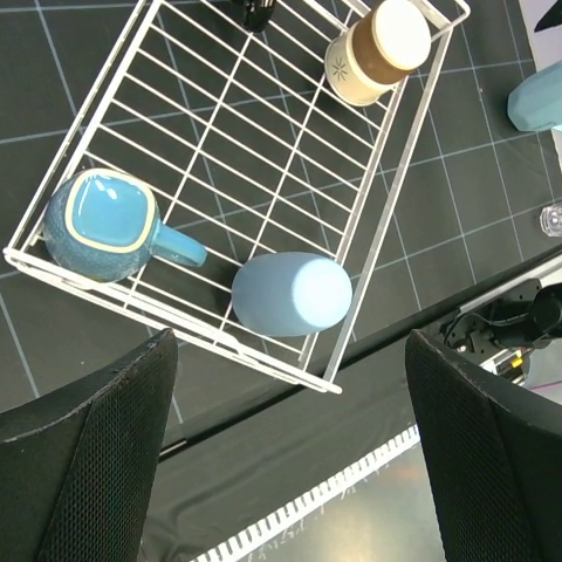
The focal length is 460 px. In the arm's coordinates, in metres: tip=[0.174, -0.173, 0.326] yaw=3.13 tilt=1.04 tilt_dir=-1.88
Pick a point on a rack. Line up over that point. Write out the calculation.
Rack: pixel (225, 116)
Spot straight below the gripper: (144, 330)
Gap right in the picture ≈ 0.072 m
Gap up in the picture ≈ 0.220 m
Picture right, in the arm's axes = (cos(yaw), sin(yaw)) = (cos(3.13), sin(3.13)) = (-1.000, 0.012)
Picture up, in the arm's axes = (-sin(yaw), cos(yaw)) = (-0.012, -1.000)
Move = gap right * picture right + gap up * picture up = 0.072 * (-1.000, 0.012) + 0.220 * (-0.012, -1.000) = (-0.075, -0.219) m
Goal = tip + move = (0.174, -0.173) + (-0.075, -0.219) = (0.099, -0.392) m
Distance to move = sqrt((-0.075)^2 + (-0.219)^2) = 0.231 m
Lined up to begin with (within 0.02 m)? 0.231 >= 0.02, so no
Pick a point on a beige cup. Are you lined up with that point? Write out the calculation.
Beige cup: pixel (371, 57)
Spot straight below the gripper: (144, 330)
Gap right in the picture ≈ 0.176 m
Gap up in the picture ≈ 0.252 m
Picture right, in the arm's axes = (cos(yaw), sin(yaw)) = (cos(3.13), sin(3.13)) = (-1.000, 0.012)
Picture up, in the arm's axes = (-sin(yaw), cos(yaw)) = (-0.012, -1.000)
Move = gap right * picture right + gap up * picture up = 0.176 * (-1.000, 0.012) + 0.252 * (-0.012, -1.000) = (-0.179, -0.250) m
Goal = tip + move = (0.174, -0.173) + (-0.179, -0.250) = (-0.005, -0.423) m
Distance to move = sqrt((-0.179)^2 + (-0.250)^2) = 0.307 m
Lined up (within 0.02 m)? 0.307 >= 0.02, so no
